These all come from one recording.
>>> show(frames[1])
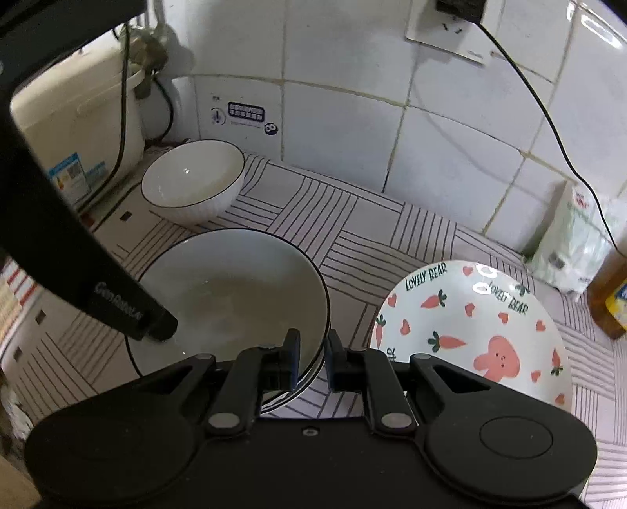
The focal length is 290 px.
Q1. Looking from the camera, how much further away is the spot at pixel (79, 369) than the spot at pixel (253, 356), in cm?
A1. 10.6

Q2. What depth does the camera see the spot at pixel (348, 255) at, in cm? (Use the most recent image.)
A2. 29.3

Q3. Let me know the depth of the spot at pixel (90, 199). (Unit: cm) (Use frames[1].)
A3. 29.9

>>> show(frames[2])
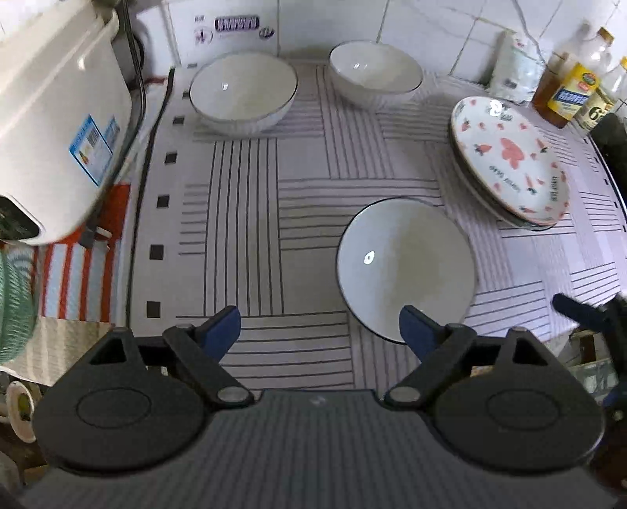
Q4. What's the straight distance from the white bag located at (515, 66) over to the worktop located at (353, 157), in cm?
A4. 34.6

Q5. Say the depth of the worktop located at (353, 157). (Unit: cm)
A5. 31.3

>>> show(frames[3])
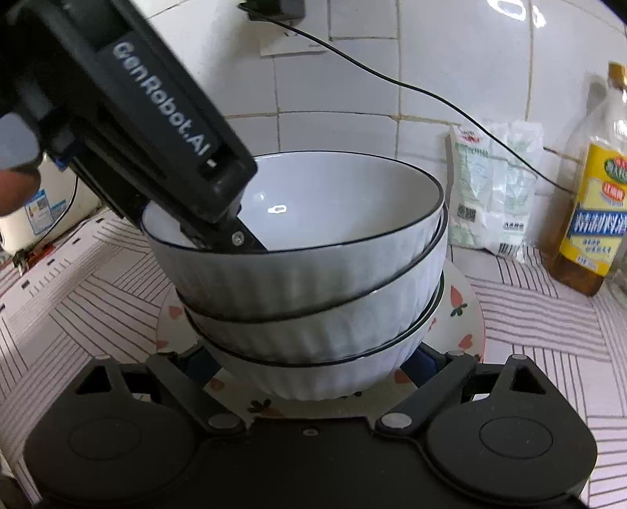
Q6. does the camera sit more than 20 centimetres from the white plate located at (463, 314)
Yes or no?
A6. No

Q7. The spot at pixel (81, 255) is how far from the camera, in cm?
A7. 32.5

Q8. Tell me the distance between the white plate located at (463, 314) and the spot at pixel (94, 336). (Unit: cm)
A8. 30.5

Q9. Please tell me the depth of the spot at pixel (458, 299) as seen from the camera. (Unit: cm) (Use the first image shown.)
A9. 23.4

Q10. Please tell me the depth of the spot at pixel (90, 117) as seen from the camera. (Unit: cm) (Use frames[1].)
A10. 24.1

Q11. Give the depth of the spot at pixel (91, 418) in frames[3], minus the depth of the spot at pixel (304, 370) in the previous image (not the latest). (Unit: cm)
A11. -18.4

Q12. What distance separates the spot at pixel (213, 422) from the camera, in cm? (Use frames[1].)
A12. 5.5

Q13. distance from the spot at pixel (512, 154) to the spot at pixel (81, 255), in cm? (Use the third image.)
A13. 54.8

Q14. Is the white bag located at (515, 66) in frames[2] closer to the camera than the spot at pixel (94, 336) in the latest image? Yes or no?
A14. No

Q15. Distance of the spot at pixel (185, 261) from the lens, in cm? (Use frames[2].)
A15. 25.4

